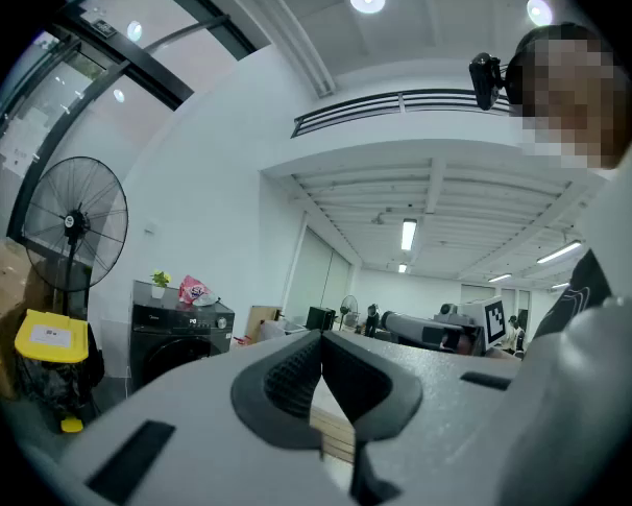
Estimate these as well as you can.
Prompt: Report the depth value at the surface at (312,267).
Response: about 11.3ft

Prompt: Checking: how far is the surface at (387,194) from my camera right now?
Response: about 6.8ft

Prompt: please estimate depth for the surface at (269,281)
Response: about 7.2ft

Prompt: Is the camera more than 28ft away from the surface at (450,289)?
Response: no

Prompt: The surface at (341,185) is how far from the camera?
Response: about 7.2ft

